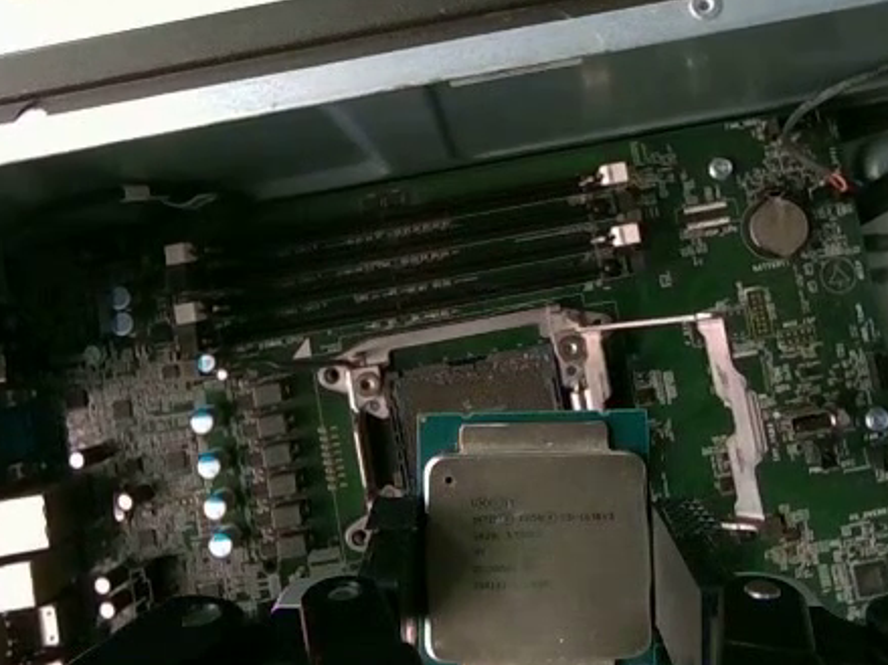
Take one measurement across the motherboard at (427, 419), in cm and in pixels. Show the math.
True size ~ 28.1 cm
Edge pixels: (79, 469), (884, 355)
Size in the image = sqrt((884 - 79)**2 + (469 - 355)**2) = 813 px
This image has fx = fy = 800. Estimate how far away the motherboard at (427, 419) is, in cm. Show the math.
Depth = focal length * true size / size in the image = 800 * 28.1 / 813 = 27.7 cm
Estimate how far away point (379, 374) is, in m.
0.274
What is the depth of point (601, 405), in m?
0.264
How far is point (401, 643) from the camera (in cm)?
9.5
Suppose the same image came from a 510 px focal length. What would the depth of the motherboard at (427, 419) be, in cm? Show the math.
Depth = focal length * true size / size in the image = 510 * 28.1 / 813 = 17.6 cm
